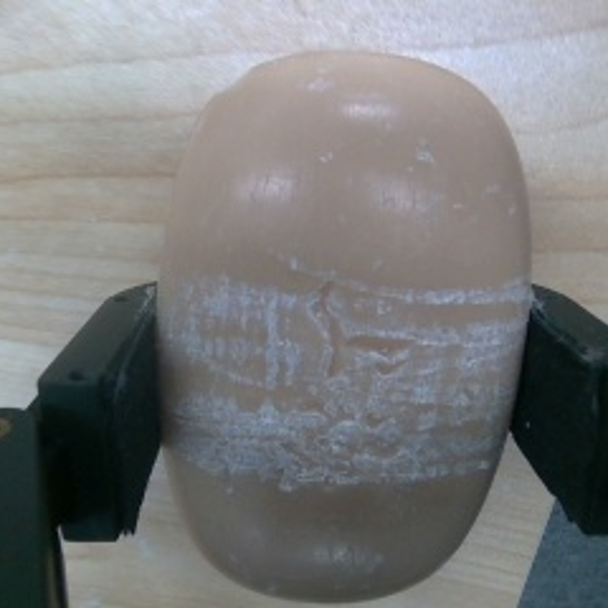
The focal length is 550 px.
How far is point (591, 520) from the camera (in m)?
0.073
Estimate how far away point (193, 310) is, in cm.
7.7
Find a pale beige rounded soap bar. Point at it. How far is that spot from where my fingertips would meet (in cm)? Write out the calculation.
Where the fingertips would meet: pixel (344, 335), depth ~ 11.2 cm
Pale beige rounded soap bar: pixel (348, 297), depth ~ 7.3 cm
Ahead = object depth - fingertip depth = 7.3 - 11.2 = -3.9 cm
Right of the fingertips ~ -0.2 cm
Down from the fingertips ~ -0.7 cm
Distance = sqrt(ahead**2 + right**2 + down**2) = sqrt((-3.9)**2 + (-0.2)**2 + (-0.7)**2) = 4.0 cm
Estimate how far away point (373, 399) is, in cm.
7.6
